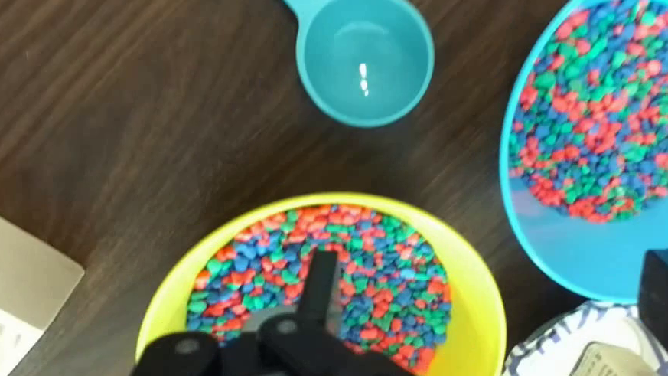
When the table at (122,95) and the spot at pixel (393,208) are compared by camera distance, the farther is the table at (122,95).
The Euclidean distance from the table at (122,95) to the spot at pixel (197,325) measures 0.120 m.
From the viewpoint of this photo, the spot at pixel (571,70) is 0.279 m away.
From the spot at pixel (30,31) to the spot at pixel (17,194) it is 0.080 m.
